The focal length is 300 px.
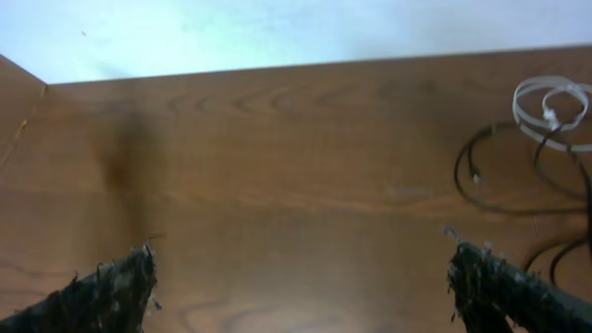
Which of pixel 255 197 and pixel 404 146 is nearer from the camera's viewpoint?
pixel 404 146

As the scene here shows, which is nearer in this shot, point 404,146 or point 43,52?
point 404,146

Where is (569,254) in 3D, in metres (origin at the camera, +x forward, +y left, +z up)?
(0.446, -0.414, -0.134)

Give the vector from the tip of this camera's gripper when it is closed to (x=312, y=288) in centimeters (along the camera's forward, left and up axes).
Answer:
(42.6, -3.3, -17.9)

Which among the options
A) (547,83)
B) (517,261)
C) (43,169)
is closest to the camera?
(517,261)

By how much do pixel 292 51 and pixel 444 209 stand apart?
459 mm

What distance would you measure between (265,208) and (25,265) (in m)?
0.602

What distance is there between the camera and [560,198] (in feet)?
1.569

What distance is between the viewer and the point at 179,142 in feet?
2.380

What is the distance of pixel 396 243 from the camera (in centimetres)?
51.4

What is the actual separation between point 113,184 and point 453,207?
747 millimetres

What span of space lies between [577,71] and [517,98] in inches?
4.50

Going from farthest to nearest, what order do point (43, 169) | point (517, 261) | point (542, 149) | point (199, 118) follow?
point (43, 169) > point (199, 118) > point (542, 149) > point (517, 261)

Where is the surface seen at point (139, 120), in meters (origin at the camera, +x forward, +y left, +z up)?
(0.792, 0.408, 0.118)

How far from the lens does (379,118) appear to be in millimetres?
616

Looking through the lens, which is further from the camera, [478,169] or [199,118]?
[199,118]

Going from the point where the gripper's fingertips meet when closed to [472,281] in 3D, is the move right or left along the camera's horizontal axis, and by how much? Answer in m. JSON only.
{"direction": "right", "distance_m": 0.050}

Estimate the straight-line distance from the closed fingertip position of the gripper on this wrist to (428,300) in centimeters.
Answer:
46.6

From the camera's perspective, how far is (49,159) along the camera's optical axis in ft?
2.702

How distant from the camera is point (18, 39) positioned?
30.67 inches

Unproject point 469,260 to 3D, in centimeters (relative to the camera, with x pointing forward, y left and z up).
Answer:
(8.4, -5.0, -2.7)

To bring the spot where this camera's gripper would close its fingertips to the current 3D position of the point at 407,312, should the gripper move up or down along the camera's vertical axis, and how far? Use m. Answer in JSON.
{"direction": "down", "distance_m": 0.197}

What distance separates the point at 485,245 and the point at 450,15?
0.411 m

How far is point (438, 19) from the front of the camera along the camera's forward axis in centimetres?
56.0

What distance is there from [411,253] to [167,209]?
50.3cm

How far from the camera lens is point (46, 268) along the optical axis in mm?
681

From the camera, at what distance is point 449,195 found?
523 millimetres
